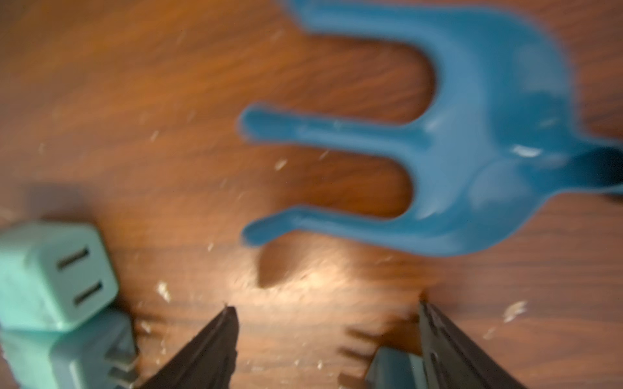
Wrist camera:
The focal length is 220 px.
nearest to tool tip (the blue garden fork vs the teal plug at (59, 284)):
blue garden fork
